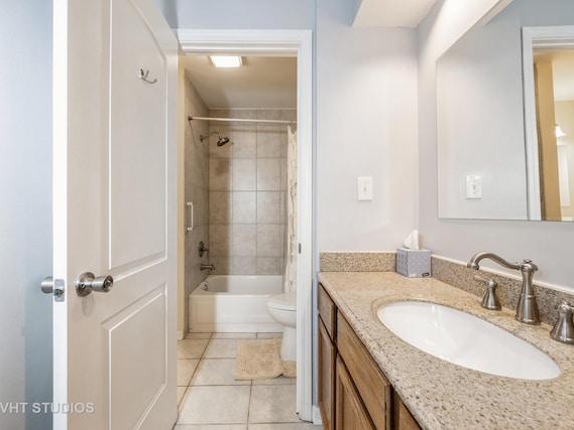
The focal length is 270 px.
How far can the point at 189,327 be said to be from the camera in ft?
8.18

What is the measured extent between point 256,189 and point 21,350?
276 centimetres

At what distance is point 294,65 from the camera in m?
2.36

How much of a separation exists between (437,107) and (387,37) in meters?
0.49

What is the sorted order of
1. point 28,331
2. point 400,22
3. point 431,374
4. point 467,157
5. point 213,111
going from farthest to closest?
point 213,111 > point 400,22 > point 467,157 > point 28,331 > point 431,374

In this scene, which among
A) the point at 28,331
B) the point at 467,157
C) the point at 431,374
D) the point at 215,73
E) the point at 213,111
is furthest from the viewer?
the point at 213,111

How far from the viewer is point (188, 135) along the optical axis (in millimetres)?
2541

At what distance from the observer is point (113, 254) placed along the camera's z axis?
2.85 ft

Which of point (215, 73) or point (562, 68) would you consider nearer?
point (562, 68)

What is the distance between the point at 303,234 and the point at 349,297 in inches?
20.7

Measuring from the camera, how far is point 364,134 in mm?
1453

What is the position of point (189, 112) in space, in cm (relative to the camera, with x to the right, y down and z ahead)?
(-96, -100, 257)

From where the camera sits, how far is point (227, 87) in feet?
9.00

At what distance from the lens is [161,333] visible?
1246 millimetres

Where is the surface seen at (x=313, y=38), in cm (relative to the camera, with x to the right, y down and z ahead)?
(14, -95, 147)

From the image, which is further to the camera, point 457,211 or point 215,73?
point 215,73

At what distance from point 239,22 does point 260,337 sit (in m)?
2.36

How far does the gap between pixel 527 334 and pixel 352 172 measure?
95cm

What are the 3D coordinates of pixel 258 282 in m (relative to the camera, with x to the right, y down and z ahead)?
(-0.35, 0.82, 3.26)

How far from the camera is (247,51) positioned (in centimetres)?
148

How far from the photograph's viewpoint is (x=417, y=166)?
1.48 m

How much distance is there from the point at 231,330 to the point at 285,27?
2412 millimetres

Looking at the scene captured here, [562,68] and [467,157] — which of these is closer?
[562,68]
